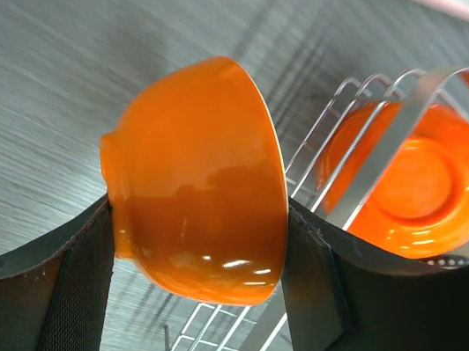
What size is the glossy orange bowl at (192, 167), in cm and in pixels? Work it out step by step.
Actual size: about 9.1 cm
Opposite edges: (176, 71), (214, 302)
Size in pixels = sqrt((214 - 176)^2 + (302 - 71)^2) = 234 px
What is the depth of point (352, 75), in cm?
28.6
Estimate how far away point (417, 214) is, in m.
0.19
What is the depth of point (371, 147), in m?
0.20
